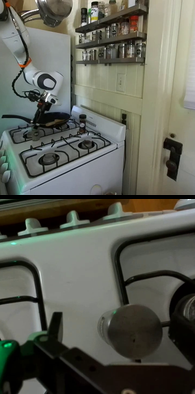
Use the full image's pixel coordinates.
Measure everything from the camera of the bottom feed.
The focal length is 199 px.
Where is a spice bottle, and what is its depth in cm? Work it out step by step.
Pixel: (134, 331)
Edge pixels: (114, 349), (150, 309)
Span in pixels = sqrt((150 - 114)^2 + (349 - 309)^2) = 54 px
Physical span: about 4.3 cm
Distance from the camera = focal length * physical span / span in pixels = 199 * 4.3 / 54 = 15.8 cm
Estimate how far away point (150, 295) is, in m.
0.275
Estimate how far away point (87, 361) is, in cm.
8.8
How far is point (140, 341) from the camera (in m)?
0.154
